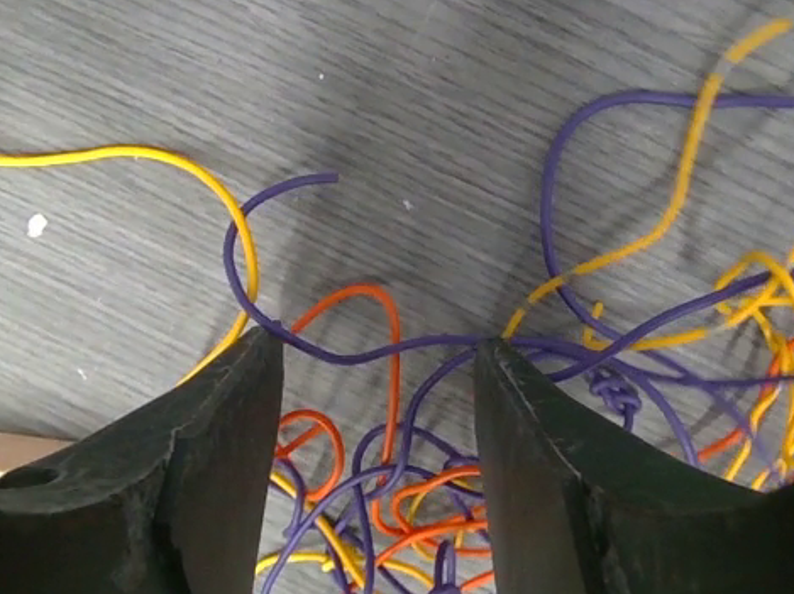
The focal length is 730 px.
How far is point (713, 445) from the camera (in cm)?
15.6
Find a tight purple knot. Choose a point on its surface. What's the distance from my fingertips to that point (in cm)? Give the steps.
Where the fingertips would meet: at (375, 348), depth ≈ 14.9 cm
Tight purple knot: at (612, 388), depth ≈ 15.2 cm
Ahead = object depth − fingertip depth = 15.2 − 14.9 = 0.3 cm
Right of the fingertips ≈ 4.9 cm
Down from the fingertips ≈ 0.9 cm
Distance = √(ahead² + right² + down²) = √(0.3² + 4.9² + 0.9²) = 5.0 cm
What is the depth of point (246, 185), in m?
0.149
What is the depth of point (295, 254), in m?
0.153
